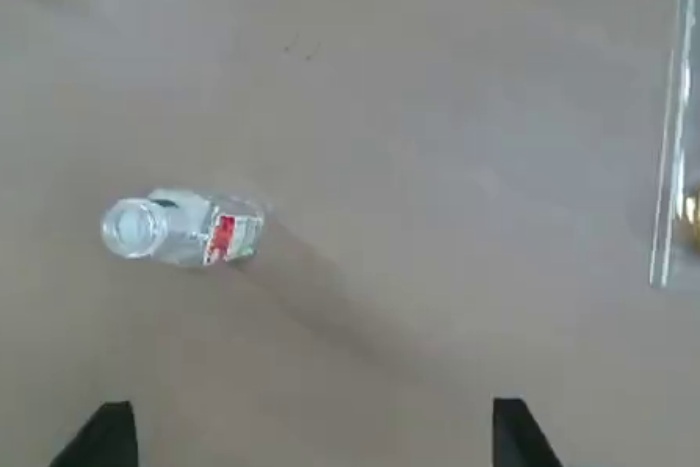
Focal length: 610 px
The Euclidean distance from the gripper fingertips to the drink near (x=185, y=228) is 12.8 in.
